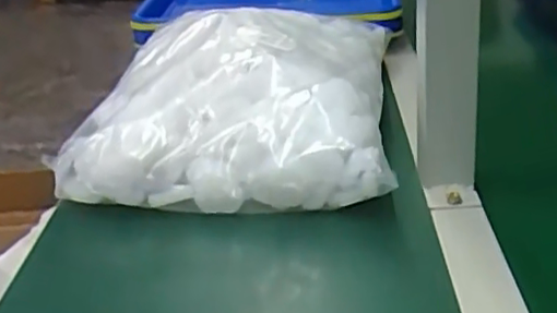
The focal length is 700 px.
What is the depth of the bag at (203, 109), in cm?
66.7
